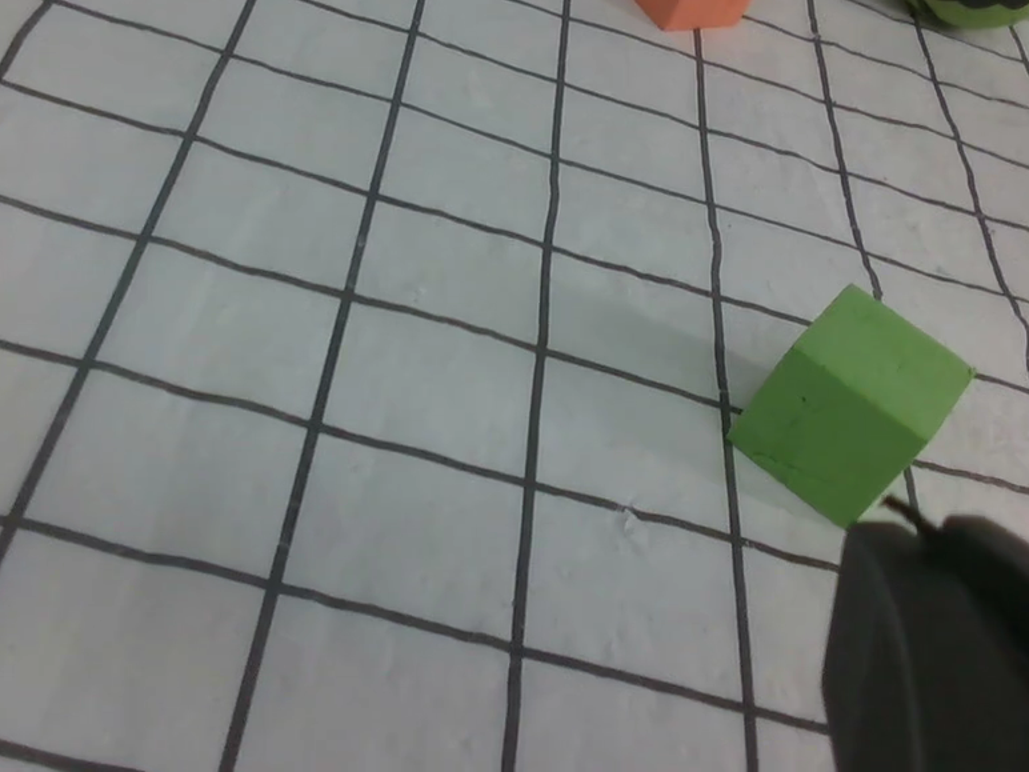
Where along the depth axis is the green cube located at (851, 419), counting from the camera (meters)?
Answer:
Around 0.27 meters.
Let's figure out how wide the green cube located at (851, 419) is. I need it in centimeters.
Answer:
That'd be about 3 centimeters.
